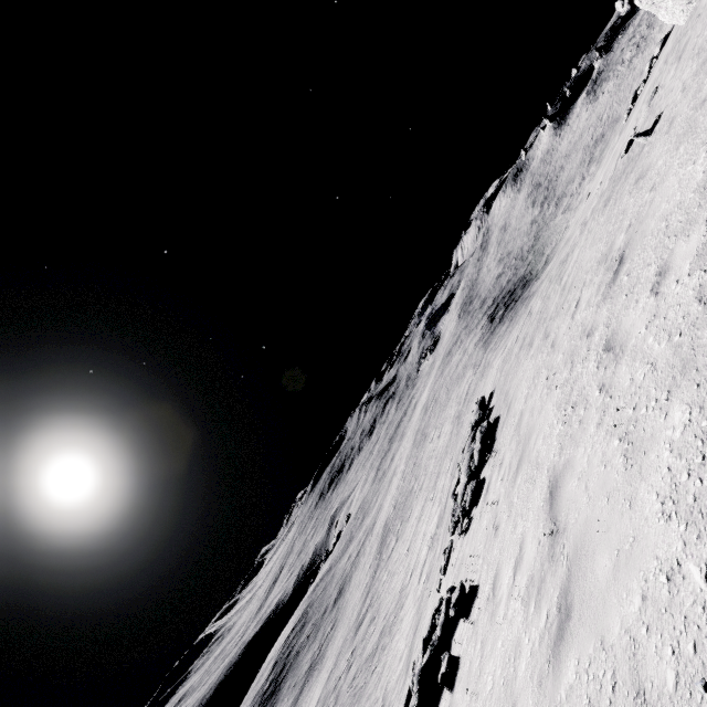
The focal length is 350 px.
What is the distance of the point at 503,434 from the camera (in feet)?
34.3

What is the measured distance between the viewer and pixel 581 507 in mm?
3713

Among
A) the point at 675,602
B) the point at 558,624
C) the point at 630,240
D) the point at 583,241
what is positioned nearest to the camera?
the point at 675,602

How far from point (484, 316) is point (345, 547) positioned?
50.9 m

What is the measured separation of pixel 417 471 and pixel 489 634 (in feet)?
113

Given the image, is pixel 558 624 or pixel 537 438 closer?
pixel 558 624

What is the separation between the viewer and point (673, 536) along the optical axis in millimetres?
2264

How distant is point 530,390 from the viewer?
8984mm

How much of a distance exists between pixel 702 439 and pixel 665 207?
473 cm

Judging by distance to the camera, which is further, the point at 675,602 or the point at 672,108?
the point at 672,108

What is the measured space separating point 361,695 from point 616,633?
25.7 meters

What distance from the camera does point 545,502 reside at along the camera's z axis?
493 cm

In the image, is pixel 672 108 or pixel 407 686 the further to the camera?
pixel 407 686

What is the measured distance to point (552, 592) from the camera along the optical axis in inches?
144

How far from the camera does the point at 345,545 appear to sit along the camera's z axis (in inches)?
2785

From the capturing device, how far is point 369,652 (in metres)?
23.3

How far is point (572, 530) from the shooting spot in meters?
3.72

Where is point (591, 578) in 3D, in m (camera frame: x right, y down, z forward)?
(2.03, 1.91, 3.01)

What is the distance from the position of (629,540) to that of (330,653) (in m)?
45.0

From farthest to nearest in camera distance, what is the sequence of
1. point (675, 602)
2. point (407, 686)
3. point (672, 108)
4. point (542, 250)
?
point (542, 250)
point (407, 686)
point (672, 108)
point (675, 602)

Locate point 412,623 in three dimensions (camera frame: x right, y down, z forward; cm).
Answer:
(316, 1443, 1889)

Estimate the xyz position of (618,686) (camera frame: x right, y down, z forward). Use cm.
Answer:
(167, 210, 223)

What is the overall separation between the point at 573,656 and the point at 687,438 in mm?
1957
